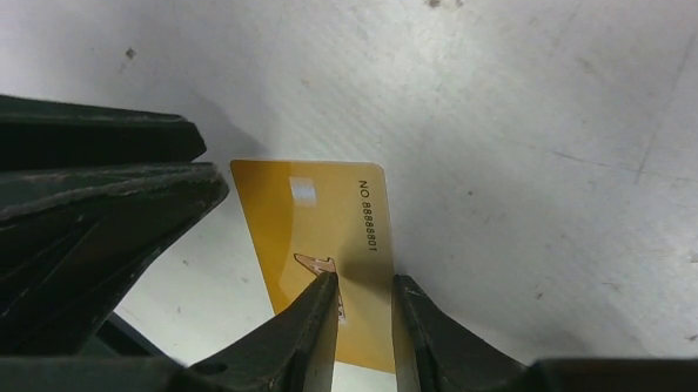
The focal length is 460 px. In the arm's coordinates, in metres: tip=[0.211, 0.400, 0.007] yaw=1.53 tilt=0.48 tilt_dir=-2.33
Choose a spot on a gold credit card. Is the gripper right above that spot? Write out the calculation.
Gold credit card: at (317, 215)
Where the gripper would land: (370, 274)
Error right in the picture ≈ -0.018 m
Error up in the picture ≈ 0.019 m
Picture right, in the arm's axes = (cos(yaw), sin(yaw)) = (cos(1.53), sin(1.53)) = (0.041, 0.999)
Picture up, in the arm's axes = (-sin(yaw), cos(yaw)) = (-0.999, 0.041)
Move = error right × picture right + error up × picture up = -0.018 × (0.041, 0.999) + 0.019 × (-0.999, 0.041) = (-0.020, -0.017) m
New position = tip + move = (0.211, 0.400) + (-0.020, -0.017) = (0.191, 0.383) m
Length of the move = √((-0.020)² + (-0.017)²) = 0.026 m
Lined up (within 0.02 m)? 0.026 ≥ 0.02, so no
